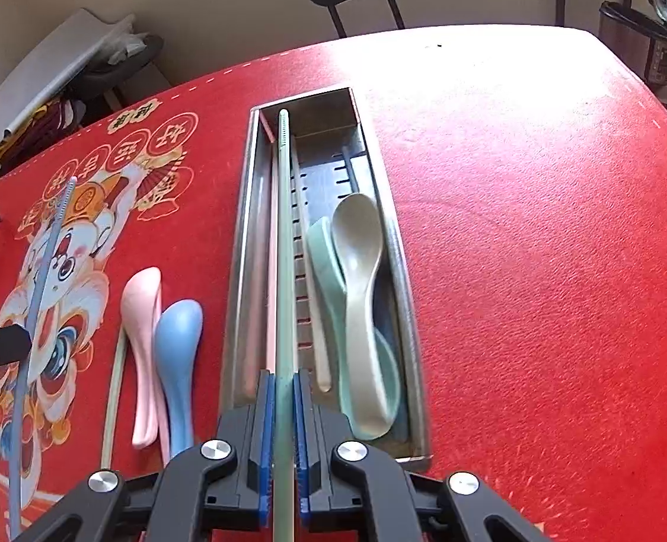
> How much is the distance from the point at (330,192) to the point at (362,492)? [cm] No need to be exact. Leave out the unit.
23
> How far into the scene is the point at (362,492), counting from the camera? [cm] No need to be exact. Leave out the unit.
7
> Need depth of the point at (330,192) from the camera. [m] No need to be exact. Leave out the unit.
0.27
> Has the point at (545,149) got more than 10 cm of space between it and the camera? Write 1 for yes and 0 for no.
1
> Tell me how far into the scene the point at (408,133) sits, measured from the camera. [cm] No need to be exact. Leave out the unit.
29
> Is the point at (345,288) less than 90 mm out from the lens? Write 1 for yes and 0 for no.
0
